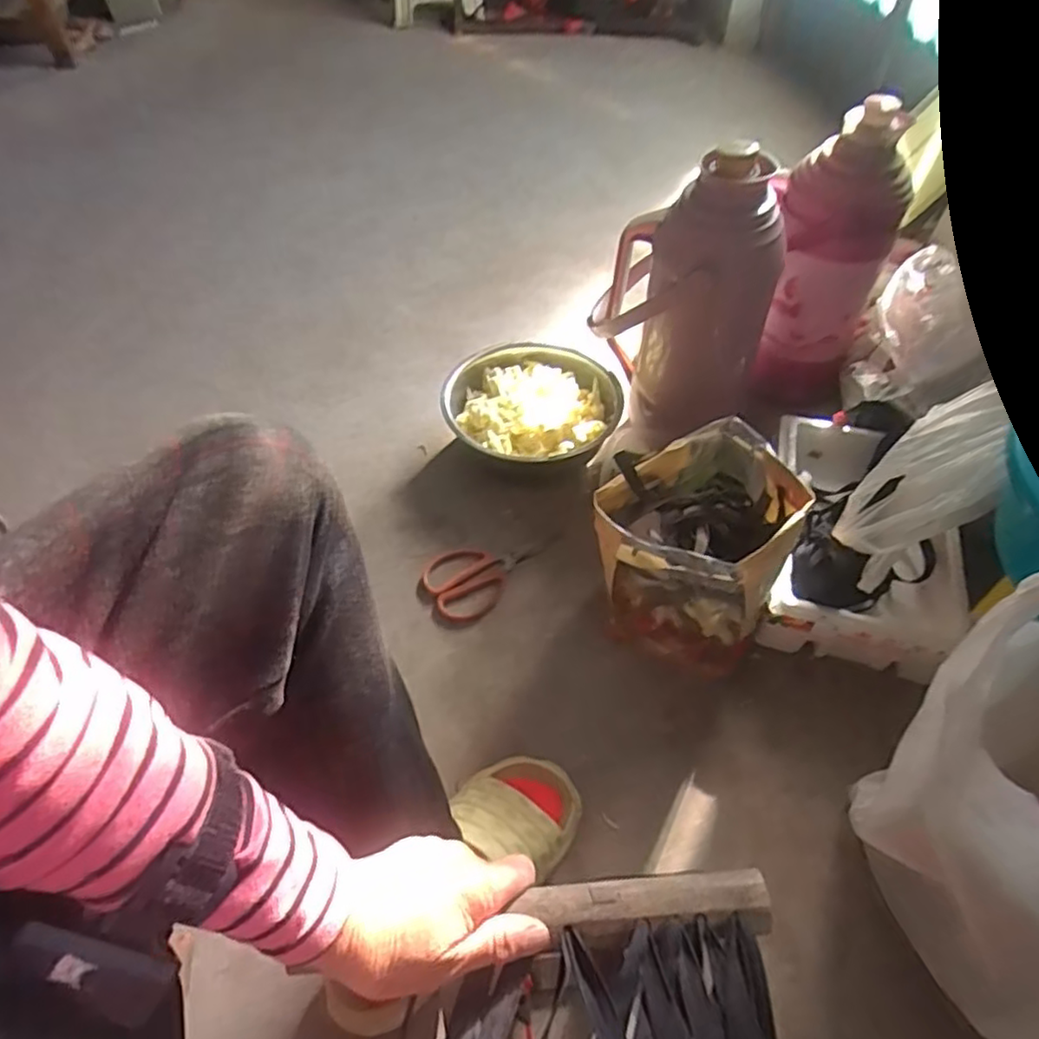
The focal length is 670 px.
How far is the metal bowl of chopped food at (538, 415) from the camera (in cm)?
93.7
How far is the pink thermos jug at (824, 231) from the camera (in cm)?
89.9
